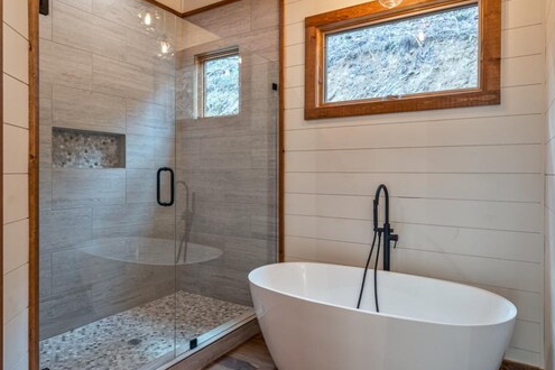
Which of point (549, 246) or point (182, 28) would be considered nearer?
point (549, 246)

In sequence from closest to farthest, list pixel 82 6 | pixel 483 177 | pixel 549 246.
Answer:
1. pixel 549 246
2. pixel 483 177
3. pixel 82 6

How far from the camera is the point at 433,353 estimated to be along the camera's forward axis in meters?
1.54

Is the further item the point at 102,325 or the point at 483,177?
the point at 102,325

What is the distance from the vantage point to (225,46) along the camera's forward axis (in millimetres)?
3045

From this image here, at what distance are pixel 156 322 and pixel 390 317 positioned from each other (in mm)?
1922

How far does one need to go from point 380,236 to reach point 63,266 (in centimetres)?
226

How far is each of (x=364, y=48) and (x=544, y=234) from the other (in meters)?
1.65

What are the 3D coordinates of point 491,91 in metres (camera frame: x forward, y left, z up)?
(2.04, -1.28, 0.56)

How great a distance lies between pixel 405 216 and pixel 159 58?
2455 mm

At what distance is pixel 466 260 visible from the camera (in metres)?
2.19

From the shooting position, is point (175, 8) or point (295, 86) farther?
point (175, 8)

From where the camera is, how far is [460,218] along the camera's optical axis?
220cm

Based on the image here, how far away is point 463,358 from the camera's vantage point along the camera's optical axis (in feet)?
4.98

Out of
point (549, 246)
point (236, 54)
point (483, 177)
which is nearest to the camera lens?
point (549, 246)

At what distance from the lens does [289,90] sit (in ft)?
9.13

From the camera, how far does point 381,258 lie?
7.99 ft

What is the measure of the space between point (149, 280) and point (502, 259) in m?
2.66

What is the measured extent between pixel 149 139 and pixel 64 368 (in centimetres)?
176

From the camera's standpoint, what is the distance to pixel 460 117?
2.16 m

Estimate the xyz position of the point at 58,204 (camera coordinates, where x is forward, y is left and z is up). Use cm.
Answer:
(250, 155, -13)

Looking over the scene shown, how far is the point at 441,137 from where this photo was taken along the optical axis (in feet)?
7.31

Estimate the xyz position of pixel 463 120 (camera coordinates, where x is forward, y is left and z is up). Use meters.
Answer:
(2.15, -1.16, 0.41)
